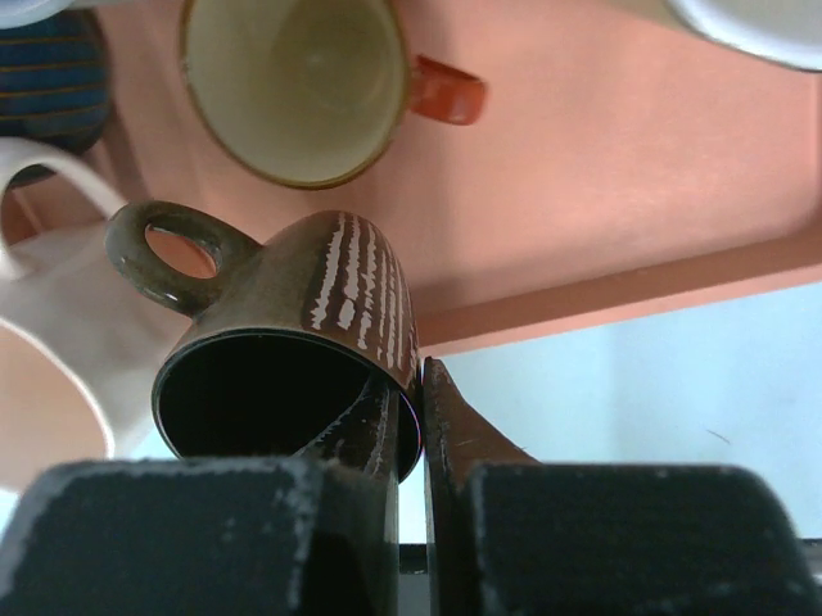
<question>Direction to move the pink tray @ (635,173) so it's aligned with the gripper (right/left, image frame)?</question>
<answer>left</answer>
<question>Could you check if the white mug @ (86,343) is to the left or right of the pink tray @ (635,173) in this image?</question>
<answer>left</answer>
<question>To get to the white mug @ (86,343), what vertical direction in the photo does the pink tray @ (635,173) need to move in?</question>
<answer>down</answer>
